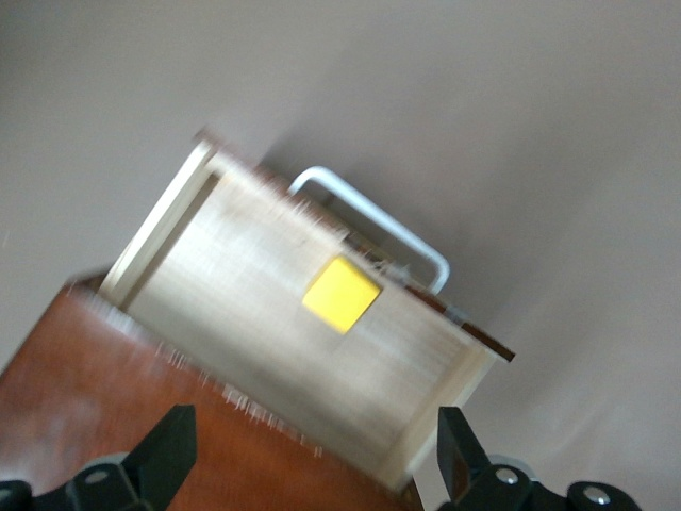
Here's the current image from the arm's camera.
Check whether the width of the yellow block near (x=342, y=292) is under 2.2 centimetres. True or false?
false

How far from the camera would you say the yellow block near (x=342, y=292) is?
0.379 metres

